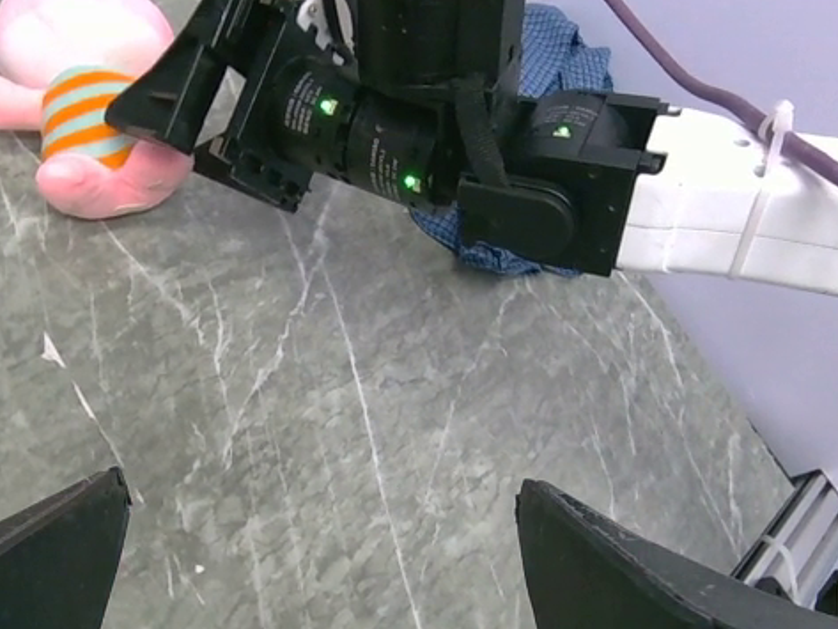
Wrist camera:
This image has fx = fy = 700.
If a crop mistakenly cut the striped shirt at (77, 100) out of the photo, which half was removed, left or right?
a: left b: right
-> a
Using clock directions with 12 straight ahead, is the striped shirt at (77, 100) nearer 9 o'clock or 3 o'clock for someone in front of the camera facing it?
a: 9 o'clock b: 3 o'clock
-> b
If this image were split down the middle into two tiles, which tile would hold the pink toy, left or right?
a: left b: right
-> a
